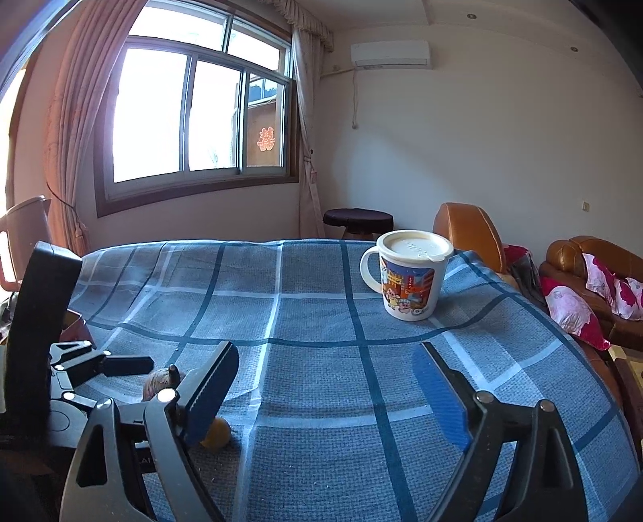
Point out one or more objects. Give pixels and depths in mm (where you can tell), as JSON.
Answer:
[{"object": "stool", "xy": [358, 221], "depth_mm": 1927}, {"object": "jug", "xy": [24, 237]}, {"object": "small orange fruit", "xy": [217, 438], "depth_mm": 129}]

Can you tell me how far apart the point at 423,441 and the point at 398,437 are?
20 millimetres

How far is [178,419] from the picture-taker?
2.44 inches

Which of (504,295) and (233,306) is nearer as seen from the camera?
(504,295)

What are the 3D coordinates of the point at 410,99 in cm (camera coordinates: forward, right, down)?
(176.8, 80.2, -165.5)

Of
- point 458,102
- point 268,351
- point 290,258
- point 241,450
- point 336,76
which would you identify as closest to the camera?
point 241,450

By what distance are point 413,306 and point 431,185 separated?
2.115 m

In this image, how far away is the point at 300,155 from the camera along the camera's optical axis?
2176 mm

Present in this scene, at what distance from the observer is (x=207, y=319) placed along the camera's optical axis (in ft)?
0.955

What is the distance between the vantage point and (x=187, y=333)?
261mm

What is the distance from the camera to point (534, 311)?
0.664 ft

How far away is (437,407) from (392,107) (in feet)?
8.254

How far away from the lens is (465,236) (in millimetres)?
1013

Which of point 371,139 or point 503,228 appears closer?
point 503,228

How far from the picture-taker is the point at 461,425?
0.210 ft

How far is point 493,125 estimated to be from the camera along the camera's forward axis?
150.8 centimetres

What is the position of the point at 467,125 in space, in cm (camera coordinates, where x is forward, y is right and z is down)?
(162.5, 128.6, -135.1)

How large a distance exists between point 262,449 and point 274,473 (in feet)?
0.069
